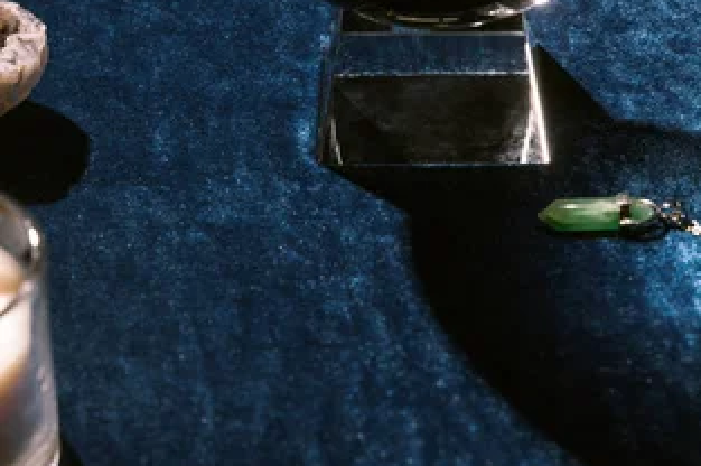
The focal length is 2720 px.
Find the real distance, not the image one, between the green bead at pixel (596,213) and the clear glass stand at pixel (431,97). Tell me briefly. roughly 8.0 centimetres
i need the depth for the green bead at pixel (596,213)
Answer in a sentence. It's about 75.9 centimetres away.
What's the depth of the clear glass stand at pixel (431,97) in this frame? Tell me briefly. About 81.5 centimetres from the camera.
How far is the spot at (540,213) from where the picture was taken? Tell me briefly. 76.7 centimetres.
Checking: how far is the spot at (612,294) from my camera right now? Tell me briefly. Around 73.9 centimetres.
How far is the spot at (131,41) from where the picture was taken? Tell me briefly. About 84.5 centimetres from the camera.
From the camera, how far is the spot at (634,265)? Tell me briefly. Around 75.0 centimetres.
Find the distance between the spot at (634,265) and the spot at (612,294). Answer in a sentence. It's about 1.4 centimetres.
